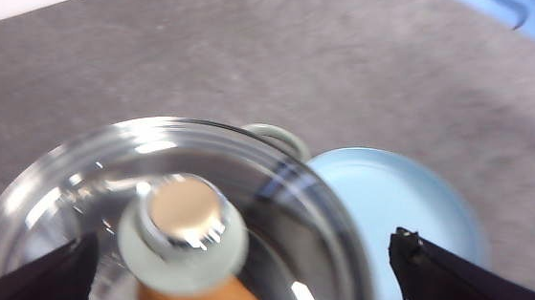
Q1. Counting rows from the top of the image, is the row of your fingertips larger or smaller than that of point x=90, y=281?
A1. Smaller

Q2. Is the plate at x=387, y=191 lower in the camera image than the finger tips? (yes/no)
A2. No

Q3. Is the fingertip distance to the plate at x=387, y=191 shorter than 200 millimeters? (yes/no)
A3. No

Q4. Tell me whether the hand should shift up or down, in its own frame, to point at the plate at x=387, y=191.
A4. Down

